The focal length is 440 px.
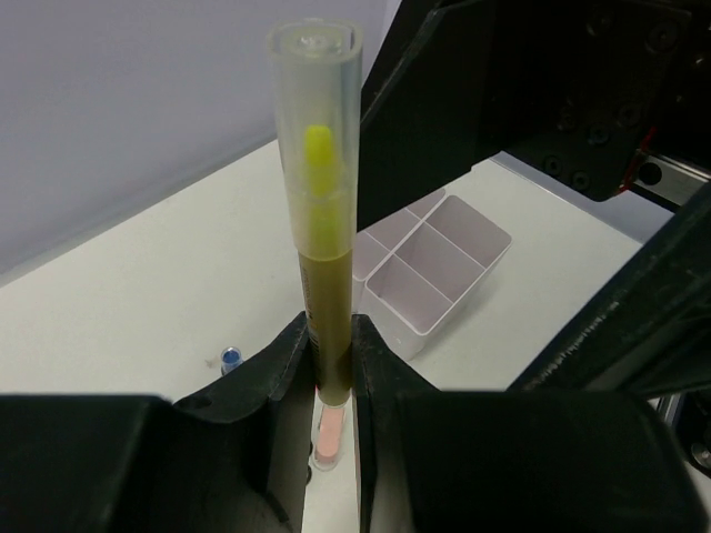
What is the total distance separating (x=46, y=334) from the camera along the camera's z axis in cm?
49.2

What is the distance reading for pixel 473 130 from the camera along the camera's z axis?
12.3 centimetres

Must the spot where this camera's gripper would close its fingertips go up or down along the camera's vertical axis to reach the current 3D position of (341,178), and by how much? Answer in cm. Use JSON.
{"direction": "up", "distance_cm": 3.3}

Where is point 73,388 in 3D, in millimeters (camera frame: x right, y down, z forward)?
(-296, 123, 459)

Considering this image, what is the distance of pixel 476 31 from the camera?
102 mm

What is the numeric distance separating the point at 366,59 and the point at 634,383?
94.1cm

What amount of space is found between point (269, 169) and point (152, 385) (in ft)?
1.291

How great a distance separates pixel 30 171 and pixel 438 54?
567mm

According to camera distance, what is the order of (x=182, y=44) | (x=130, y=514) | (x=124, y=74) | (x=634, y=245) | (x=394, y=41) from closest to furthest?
(x=130, y=514) → (x=394, y=41) → (x=124, y=74) → (x=182, y=44) → (x=634, y=245)

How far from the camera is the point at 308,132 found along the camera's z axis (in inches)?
2.65

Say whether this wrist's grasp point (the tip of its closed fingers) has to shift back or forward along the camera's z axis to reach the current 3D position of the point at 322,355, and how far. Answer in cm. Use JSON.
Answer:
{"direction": "back", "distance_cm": 3.4}

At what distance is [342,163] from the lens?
73 millimetres

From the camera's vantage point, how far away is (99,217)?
615mm

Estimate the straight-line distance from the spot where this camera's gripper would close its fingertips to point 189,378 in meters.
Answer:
0.389

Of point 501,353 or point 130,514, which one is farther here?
point 501,353

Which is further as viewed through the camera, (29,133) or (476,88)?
(29,133)

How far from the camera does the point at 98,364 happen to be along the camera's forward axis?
1.567 feet

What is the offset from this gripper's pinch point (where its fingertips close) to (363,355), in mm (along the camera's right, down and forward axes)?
(8, 3, -47)

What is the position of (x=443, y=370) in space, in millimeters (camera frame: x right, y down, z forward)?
(113, 119, 530)

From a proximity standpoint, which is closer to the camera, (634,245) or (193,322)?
(193,322)

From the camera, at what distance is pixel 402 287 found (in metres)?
0.523

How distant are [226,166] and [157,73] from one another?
0.195 metres

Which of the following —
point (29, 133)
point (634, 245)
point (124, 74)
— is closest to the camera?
point (29, 133)

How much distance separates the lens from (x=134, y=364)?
0.484 m

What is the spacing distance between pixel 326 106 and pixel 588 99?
0.273 ft

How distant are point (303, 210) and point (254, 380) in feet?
0.117

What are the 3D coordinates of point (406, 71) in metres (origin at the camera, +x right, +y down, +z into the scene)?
(0.012, -0.046, 0.098)
